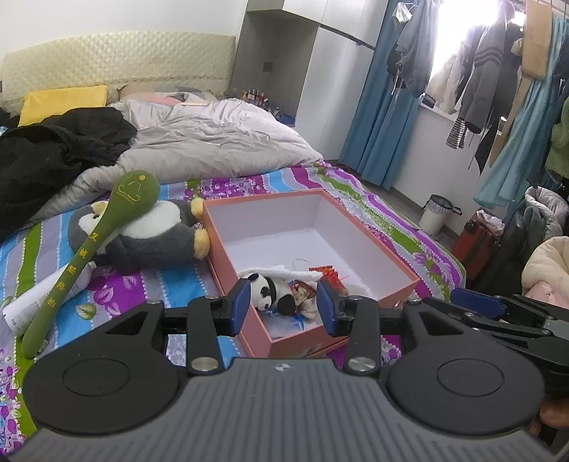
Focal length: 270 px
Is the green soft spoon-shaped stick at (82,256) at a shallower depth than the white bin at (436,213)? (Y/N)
Y
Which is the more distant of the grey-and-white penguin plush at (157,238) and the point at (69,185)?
The point at (69,185)
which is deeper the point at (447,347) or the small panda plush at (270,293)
The small panda plush at (270,293)
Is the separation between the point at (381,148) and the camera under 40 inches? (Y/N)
N
